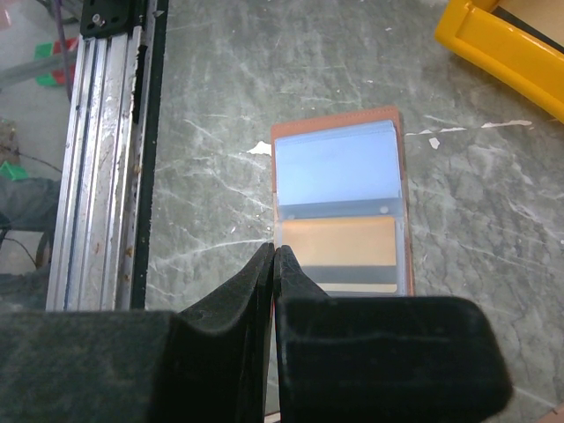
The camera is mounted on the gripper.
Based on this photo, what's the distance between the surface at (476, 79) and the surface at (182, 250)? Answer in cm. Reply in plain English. Estimated: 27.7 cm.
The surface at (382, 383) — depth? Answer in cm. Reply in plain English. Maybe 2.9 cm.
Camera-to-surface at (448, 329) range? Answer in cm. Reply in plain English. About 3.2 cm.
